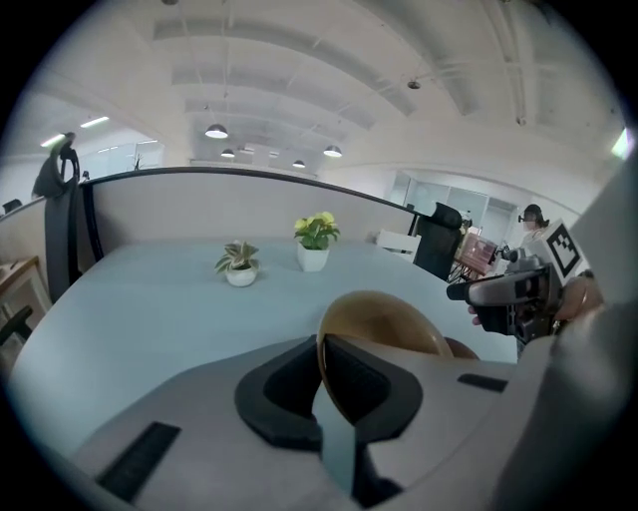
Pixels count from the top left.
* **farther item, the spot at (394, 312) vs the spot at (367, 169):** the spot at (367, 169)
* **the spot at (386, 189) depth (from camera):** 12.9 ft
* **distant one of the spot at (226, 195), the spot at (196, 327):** the spot at (226, 195)
